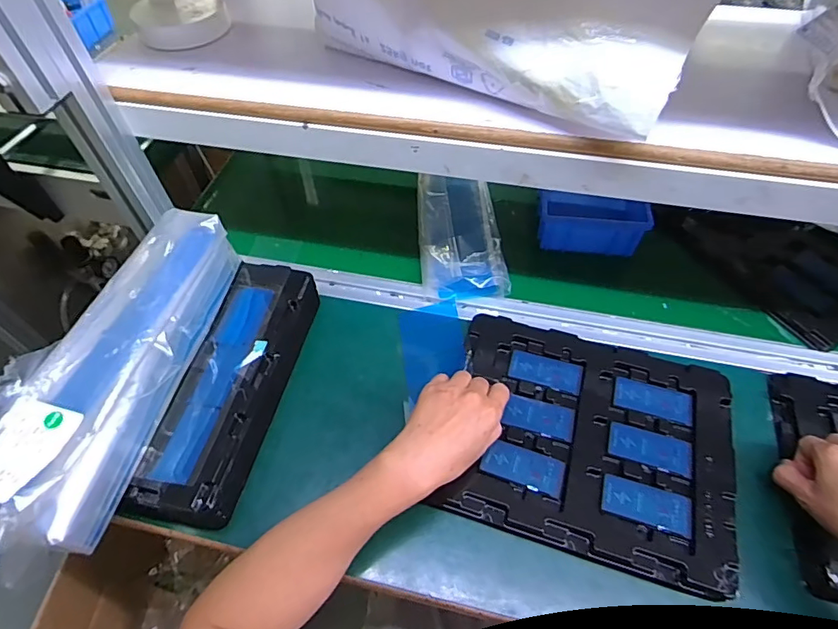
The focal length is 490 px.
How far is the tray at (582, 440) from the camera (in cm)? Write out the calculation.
Opposite edges: (426, 499), (738, 576)
True size ≈ 31.6 cm
Size in pixels = √((738 − 426)² + (576 − 499)²) = 321 px
Depth = focal length × true size ÷ size in pixels = 490 × 31.6 ÷ 321 = 48.2 cm
